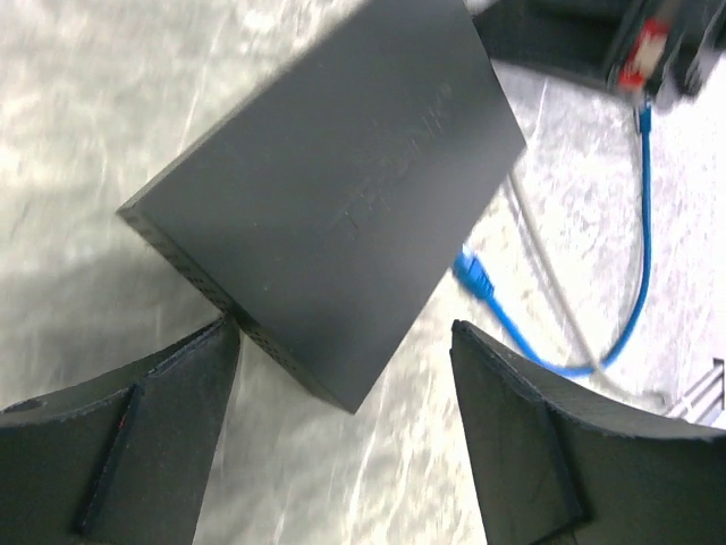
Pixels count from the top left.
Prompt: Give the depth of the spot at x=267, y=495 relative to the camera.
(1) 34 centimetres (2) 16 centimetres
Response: 2

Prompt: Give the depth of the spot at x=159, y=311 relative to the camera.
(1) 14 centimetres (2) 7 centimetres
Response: 1

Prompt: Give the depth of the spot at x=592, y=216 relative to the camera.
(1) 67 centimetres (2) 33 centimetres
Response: 2

